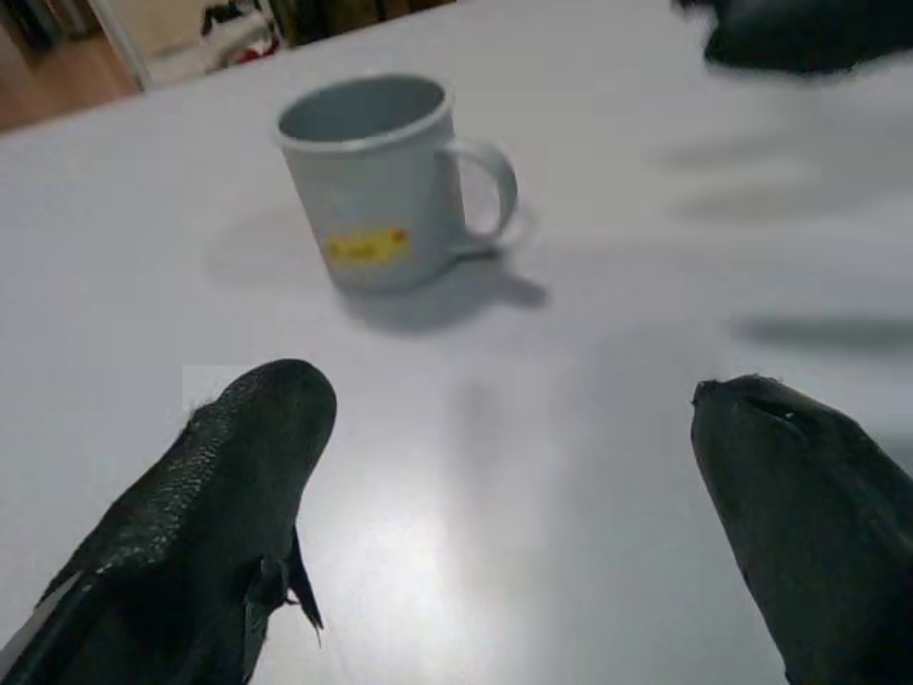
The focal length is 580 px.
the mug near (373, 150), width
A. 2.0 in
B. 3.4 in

B

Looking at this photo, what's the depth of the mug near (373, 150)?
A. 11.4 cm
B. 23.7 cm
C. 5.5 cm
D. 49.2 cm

B

